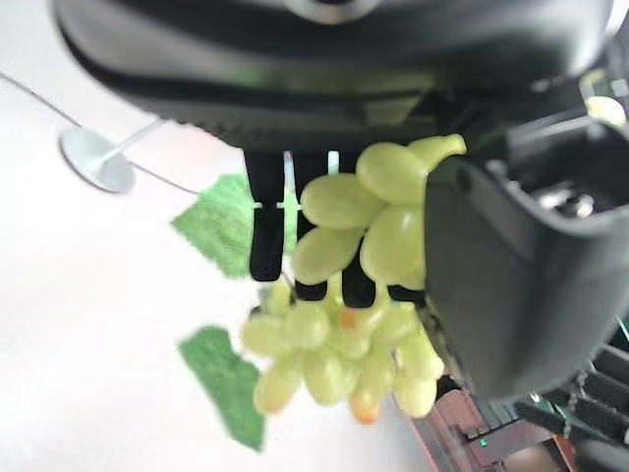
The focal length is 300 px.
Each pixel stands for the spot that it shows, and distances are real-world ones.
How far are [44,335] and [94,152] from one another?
1.953 ft

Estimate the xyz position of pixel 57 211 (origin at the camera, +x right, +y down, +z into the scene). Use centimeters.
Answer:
(-72.4, -8.6, 79.6)

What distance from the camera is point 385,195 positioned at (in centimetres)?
7.8

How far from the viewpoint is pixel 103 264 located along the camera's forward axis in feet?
2.79

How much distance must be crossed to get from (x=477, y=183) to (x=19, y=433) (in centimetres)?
84.6

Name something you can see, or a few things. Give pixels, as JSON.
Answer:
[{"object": "grapes", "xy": [327, 374]}]

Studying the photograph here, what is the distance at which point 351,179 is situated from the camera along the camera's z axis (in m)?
0.09

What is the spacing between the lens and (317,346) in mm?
159

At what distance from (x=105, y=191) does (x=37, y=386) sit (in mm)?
610

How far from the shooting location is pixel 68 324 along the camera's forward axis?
69.9 cm

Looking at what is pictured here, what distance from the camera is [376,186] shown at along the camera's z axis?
7.8 centimetres

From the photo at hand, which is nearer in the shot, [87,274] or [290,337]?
[290,337]

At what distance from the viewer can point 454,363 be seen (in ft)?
0.23

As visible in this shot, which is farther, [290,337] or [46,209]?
[46,209]

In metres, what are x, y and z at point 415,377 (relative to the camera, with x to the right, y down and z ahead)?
(0.045, 0.069, 0.157)

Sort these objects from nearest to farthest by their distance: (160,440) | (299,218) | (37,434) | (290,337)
(299,218) < (290,337) < (37,434) < (160,440)

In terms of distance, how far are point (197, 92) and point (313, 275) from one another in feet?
0.21

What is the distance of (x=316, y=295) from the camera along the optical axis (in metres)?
0.12
